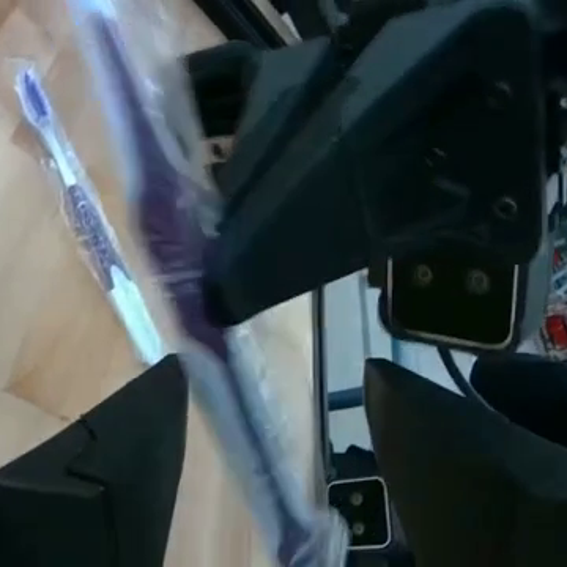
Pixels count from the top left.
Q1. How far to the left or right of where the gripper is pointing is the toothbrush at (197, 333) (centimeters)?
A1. 1.6 to the left

